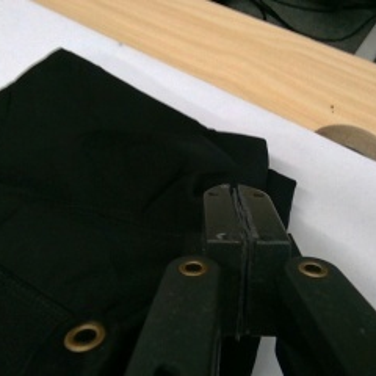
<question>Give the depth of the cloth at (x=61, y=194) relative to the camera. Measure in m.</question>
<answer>About 0.142 metres.</answer>
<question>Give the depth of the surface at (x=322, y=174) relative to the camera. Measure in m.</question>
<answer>About 0.153 metres.</answer>
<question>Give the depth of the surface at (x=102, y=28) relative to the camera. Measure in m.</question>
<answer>About 0.256 metres.</answer>
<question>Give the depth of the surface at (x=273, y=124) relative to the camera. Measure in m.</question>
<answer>About 0.171 metres.</answer>
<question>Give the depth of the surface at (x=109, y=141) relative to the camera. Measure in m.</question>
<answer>About 0.163 metres.</answer>
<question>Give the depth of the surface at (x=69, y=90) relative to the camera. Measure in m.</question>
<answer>About 0.184 metres.</answer>
